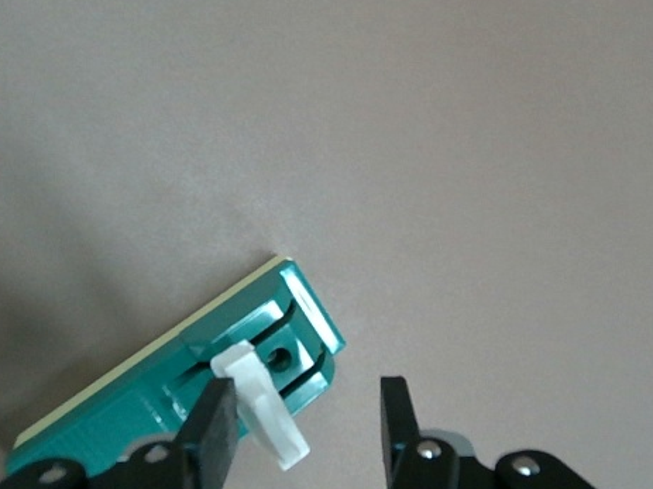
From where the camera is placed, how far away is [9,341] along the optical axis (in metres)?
0.205

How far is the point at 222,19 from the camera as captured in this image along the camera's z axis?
0.231 metres

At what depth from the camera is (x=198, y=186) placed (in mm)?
229

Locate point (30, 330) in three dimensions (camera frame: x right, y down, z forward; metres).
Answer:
(-0.110, 0.032, 0.208)

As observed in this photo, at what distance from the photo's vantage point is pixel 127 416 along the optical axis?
0.619 feet

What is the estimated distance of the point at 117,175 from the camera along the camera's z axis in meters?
0.218

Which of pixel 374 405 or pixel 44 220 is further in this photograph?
pixel 374 405

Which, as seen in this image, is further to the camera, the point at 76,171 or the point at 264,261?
the point at 264,261

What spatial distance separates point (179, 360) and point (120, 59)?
12.1 centimetres

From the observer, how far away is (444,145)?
0.270 m

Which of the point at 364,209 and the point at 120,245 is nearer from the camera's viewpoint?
the point at 120,245

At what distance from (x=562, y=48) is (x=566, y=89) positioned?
23mm

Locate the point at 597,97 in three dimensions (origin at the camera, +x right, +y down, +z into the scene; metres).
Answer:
(0.157, -0.085, 0.306)

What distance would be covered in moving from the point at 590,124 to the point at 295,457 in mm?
248

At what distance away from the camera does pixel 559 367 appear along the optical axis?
296mm

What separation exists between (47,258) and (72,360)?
0.131 ft

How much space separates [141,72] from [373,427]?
187mm

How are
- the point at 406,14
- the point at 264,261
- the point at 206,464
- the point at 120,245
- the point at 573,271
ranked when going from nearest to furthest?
the point at 206,464 < the point at 120,245 < the point at 264,261 < the point at 406,14 < the point at 573,271

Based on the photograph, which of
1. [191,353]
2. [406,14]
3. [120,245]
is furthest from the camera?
[406,14]

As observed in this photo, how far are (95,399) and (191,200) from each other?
8.3cm

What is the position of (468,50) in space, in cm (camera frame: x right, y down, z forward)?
(7.4, -10.1, 27.5)

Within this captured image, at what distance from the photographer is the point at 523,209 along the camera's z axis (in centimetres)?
28.8

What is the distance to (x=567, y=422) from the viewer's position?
29.8 cm
